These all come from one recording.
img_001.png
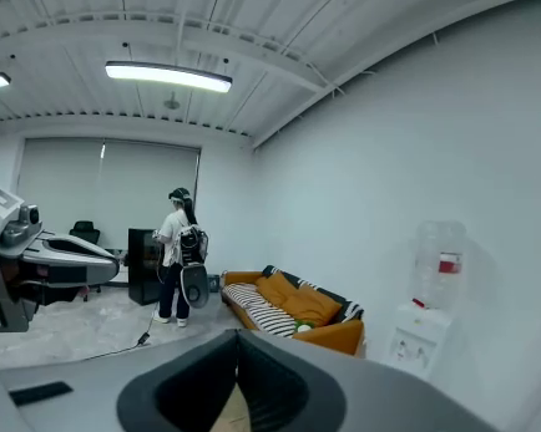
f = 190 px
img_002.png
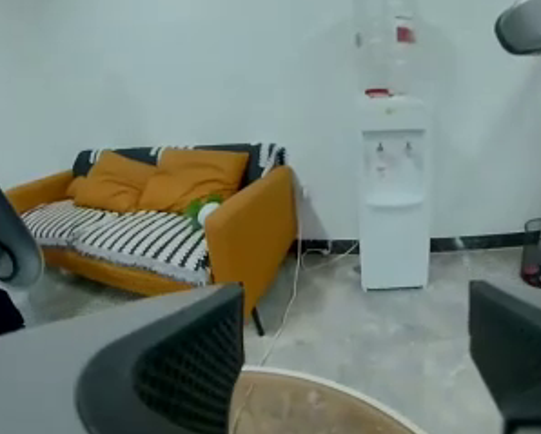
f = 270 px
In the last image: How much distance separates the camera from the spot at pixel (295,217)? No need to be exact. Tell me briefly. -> Estimated at 1.6 metres.
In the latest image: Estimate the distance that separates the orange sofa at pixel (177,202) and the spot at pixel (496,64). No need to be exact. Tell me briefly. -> approx 1.8 metres
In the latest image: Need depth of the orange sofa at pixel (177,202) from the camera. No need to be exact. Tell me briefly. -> Estimated at 1.4 metres.
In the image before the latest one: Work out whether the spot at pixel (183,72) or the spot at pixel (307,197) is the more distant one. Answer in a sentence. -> That would be the spot at pixel (307,197).
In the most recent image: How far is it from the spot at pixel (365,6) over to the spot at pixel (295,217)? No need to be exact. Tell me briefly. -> About 1.1 metres apart.
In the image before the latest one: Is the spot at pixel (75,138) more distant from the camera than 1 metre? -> yes
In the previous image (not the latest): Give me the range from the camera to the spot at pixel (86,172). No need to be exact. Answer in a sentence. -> Its depth is about 2.4 metres.
